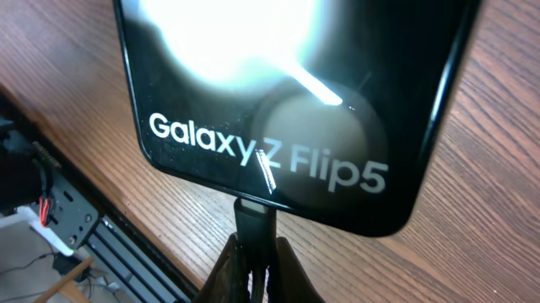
- Say the depth of the phone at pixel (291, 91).
- 5.1 cm
- Vertically, in the tool's frame, how far is it from the tool tip's line to the phone?
- 6.0 cm up
- How far apart sideways are the gripper tips and the phone, and in what direction?
- 0.5 cm to the right
